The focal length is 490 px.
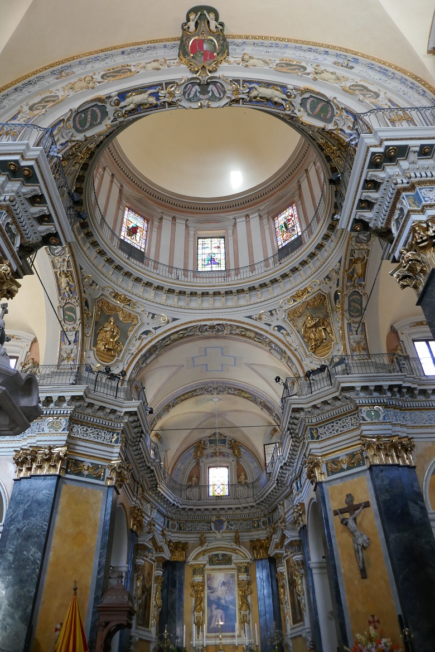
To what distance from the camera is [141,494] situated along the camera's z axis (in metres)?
16.9

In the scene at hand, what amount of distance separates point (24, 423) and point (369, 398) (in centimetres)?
929

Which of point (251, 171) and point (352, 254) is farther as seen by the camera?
point (251, 171)

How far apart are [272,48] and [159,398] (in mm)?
13475

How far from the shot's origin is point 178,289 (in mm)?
16469

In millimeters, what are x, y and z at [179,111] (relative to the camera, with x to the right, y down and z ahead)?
(-1419, -8102, 18484)

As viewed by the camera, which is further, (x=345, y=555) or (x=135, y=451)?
(x=135, y=451)

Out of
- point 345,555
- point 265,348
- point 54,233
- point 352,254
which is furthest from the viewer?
point 265,348

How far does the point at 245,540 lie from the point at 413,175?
18192 millimetres

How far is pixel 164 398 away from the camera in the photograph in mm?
20094

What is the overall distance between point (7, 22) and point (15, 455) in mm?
9419

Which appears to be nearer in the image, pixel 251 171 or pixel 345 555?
pixel 345 555

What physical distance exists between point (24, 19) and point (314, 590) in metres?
15.4

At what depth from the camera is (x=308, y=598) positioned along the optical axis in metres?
15.7

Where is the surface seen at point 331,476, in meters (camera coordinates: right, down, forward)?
(2.96, 3.91, 12.75)

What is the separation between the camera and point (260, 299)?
16.4 metres

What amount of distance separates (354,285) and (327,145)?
4432mm

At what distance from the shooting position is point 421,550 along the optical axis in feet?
35.0

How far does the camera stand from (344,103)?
9.43 metres

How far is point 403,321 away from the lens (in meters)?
16.1

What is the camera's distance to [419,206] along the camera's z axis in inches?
298

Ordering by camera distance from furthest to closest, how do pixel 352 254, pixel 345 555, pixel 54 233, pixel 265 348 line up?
pixel 265 348 → pixel 352 254 → pixel 345 555 → pixel 54 233

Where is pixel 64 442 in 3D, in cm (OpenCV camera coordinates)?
(-386, 294, 1238)
